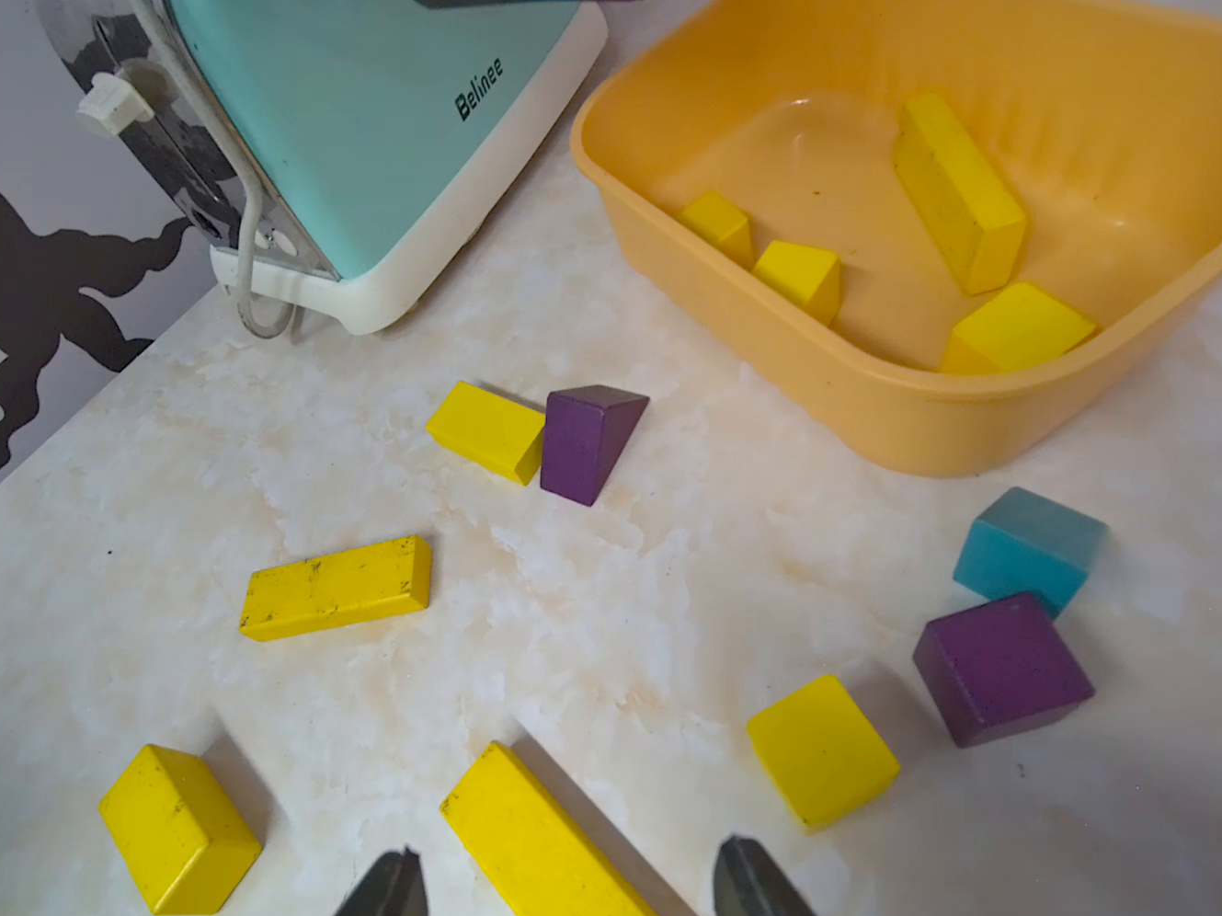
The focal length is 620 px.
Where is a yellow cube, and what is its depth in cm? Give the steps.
Pixel: (189, 847)
Edge pixels: (130, 766), (223, 903)
Apparent size = sqrt((223 - 130)^2 + (903 - 766)^2) = 166 px
True size ≈ 6.3 cm
Depth = focal length * true size / apparent size = 620 * 6.3 / 166 = 23.5 cm
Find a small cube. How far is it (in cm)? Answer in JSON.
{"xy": [1005, 679], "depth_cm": 16.7}
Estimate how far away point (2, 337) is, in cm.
45.2
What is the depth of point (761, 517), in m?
0.243
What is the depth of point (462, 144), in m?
0.351
